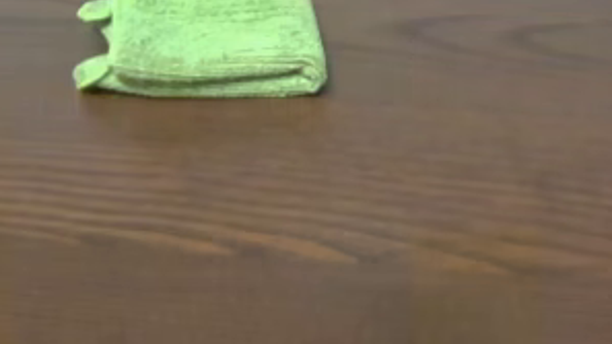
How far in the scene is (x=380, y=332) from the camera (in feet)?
0.948

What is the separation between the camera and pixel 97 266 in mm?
335

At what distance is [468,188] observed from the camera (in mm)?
363

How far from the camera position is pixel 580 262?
0.313 metres

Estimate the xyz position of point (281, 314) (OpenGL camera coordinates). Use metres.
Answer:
(-0.010, -0.064, -0.302)

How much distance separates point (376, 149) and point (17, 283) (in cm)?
19.6

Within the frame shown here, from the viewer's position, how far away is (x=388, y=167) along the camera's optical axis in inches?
15.00

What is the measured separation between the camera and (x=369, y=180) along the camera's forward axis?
0.374 metres

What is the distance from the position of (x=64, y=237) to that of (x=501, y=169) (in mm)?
233

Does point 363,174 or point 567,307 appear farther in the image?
point 363,174

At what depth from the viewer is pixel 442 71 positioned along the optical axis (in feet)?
1.529

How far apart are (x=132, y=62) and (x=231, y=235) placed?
0.460ft

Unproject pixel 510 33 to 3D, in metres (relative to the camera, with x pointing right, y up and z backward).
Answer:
(0.158, 0.107, -0.505)

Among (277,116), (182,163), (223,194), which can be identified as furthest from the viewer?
(277,116)

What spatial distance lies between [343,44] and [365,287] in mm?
242

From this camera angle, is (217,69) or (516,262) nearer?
(516,262)

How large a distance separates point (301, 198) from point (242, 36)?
0.137 metres

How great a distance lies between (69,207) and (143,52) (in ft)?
0.361

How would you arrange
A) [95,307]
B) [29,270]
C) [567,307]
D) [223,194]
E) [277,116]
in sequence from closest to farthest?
[567,307] < [95,307] < [29,270] < [223,194] < [277,116]

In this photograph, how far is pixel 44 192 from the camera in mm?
382

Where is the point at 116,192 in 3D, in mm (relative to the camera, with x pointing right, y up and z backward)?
(-99, -12, -378)

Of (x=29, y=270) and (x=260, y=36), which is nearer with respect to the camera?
(x=29, y=270)

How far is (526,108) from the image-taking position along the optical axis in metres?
0.423
